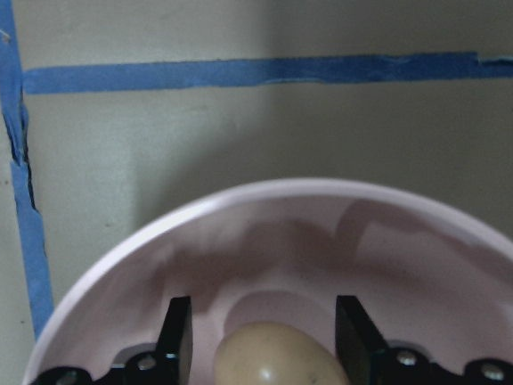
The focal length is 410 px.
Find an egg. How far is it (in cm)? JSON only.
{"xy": [276, 363], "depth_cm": 14.5}
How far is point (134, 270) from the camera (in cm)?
16.6
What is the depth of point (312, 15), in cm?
15.2
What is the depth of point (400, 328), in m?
0.17
